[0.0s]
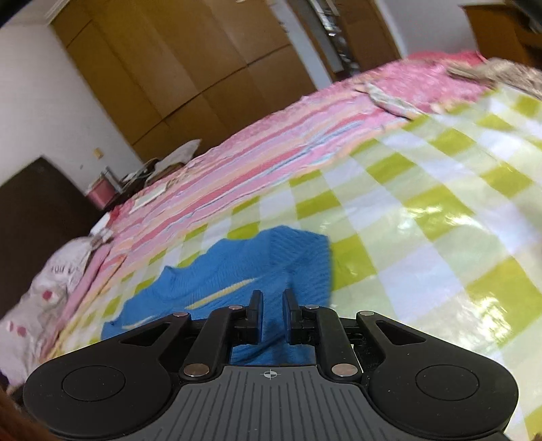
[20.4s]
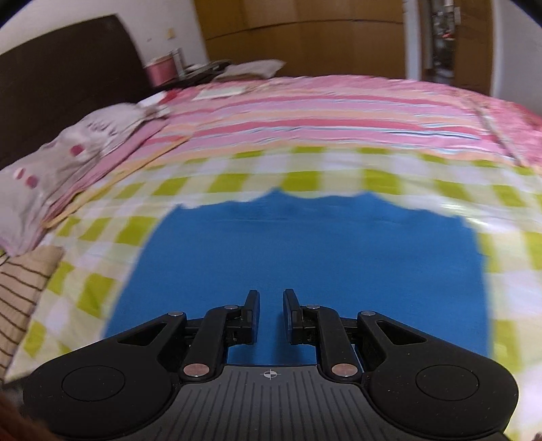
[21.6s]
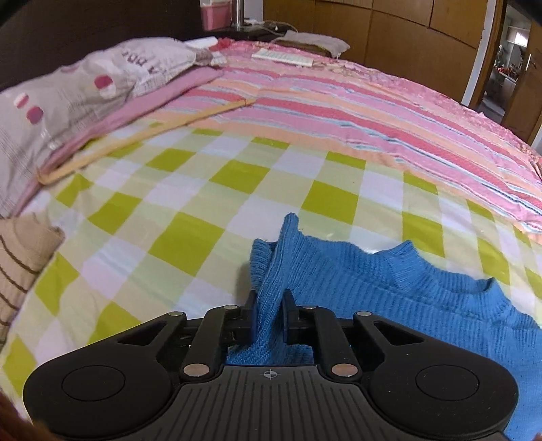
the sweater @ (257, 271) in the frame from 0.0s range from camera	0.257 metres
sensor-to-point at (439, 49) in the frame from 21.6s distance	1.132 metres
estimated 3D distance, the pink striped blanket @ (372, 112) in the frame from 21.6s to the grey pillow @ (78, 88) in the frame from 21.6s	0.601 metres
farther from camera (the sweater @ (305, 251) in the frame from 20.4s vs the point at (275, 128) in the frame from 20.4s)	the point at (275, 128) in the frame from 20.4s
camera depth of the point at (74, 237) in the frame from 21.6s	0.222 metres
